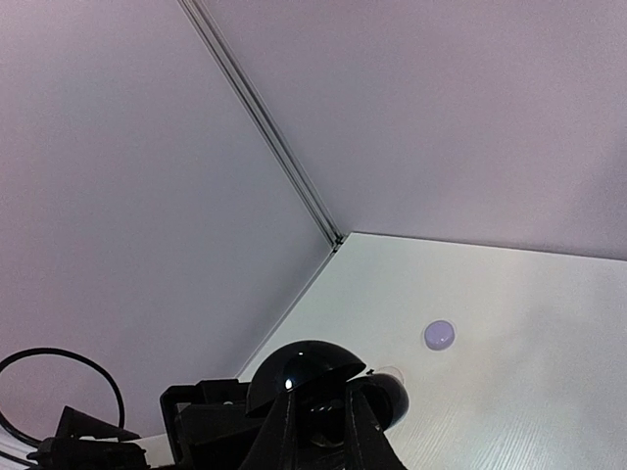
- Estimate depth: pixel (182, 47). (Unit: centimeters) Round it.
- About 58 cm.
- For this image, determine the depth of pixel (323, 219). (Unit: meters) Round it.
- Roughly 0.86 m from the viewpoint.
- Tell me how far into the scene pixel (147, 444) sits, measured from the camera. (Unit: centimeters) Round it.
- That's 13 cm.
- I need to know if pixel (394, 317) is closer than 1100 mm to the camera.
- Yep.
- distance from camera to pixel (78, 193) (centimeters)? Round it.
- It's about 47 cm away.
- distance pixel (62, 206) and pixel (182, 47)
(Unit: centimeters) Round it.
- Looks like 39 cm.
